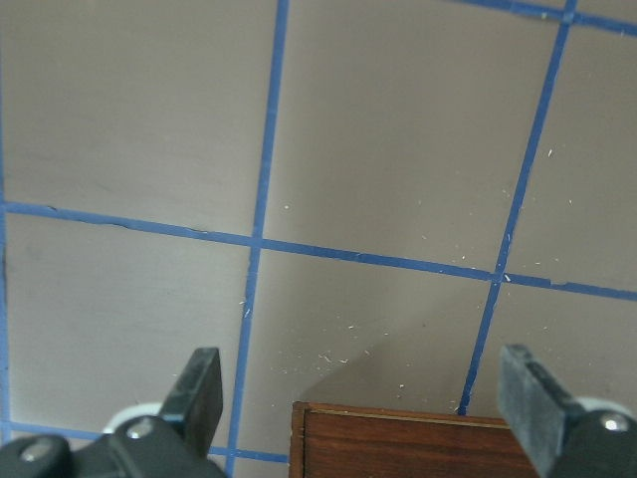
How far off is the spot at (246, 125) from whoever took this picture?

~42 cm.

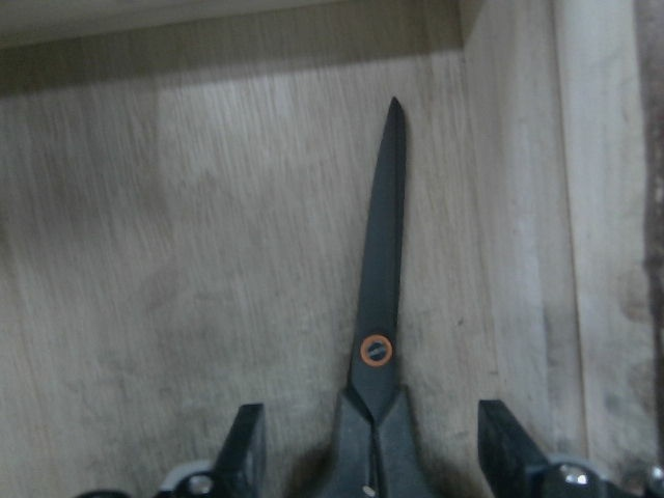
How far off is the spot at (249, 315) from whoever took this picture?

~16 cm.

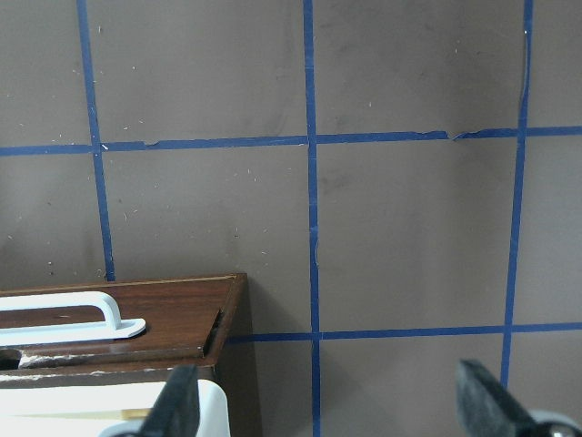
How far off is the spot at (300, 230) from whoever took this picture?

~50 cm.

